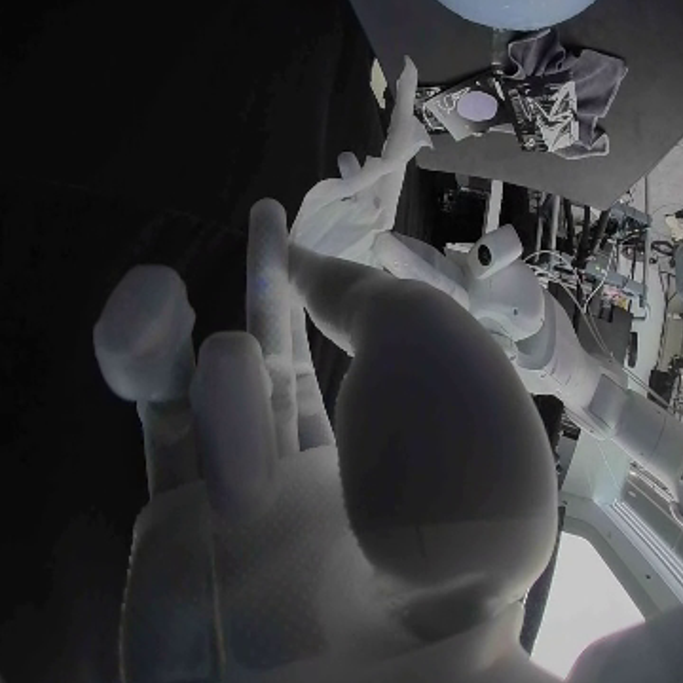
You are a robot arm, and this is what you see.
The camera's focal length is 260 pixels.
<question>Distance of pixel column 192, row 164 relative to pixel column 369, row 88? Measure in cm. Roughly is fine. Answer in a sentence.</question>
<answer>Taking depth into account, pixel column 369, row 88 and pixel column 192, row 164 are 86 centimeters apart.</answer>
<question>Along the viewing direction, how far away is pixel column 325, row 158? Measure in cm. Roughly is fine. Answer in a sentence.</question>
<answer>From where the picture was taken, pixel column 325, row 158 is about 77 centimeters away.</answer>
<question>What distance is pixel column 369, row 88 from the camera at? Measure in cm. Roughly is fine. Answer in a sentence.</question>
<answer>The camera sees pixel column 369, row 88 at a depth of 88 centimeters.</answer>
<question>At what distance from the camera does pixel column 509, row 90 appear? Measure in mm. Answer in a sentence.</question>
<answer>The estimated depth of pixel column 509, row 90 from the camera is 301 millimeters.</answer>
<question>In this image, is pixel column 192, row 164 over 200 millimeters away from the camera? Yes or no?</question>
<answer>Yes</answer>
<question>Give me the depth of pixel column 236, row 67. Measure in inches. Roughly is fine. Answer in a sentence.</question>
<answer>Relative to the camera, pixel column 236, row 67 sits at a depth of 16 inches.</answer>
